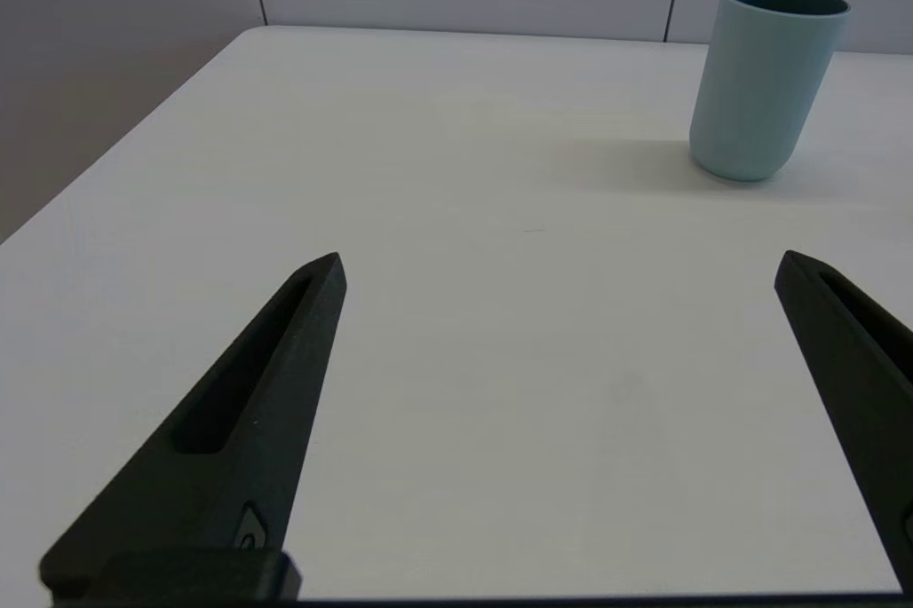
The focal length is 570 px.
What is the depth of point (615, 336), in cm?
25.9
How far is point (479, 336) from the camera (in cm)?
25.5
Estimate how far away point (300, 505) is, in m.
0.192
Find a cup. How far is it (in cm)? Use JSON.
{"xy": [779, 23], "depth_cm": 29.7}
